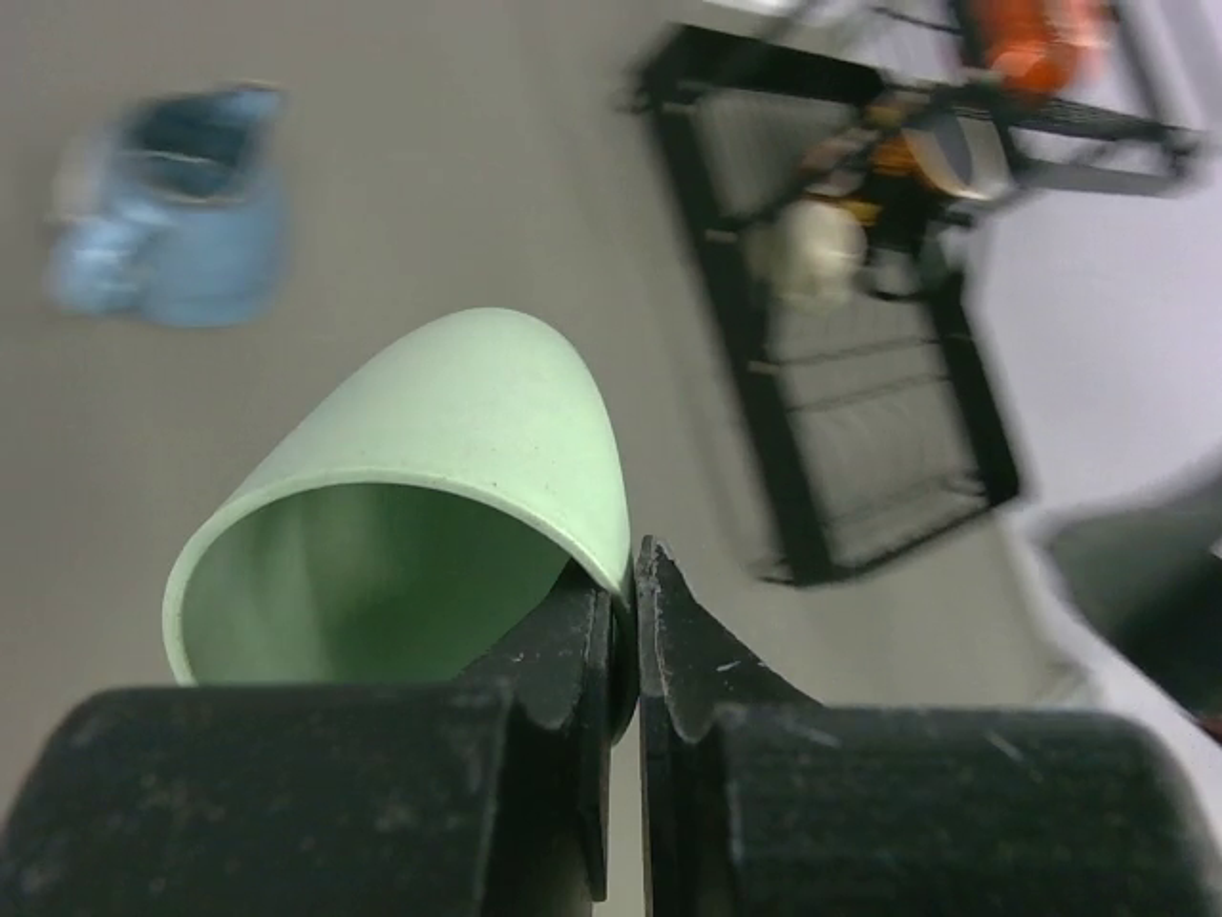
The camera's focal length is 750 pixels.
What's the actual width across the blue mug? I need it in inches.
3.5 inches
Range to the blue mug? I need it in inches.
11.8 inches
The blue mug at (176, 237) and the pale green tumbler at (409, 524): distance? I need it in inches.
8.2 inches
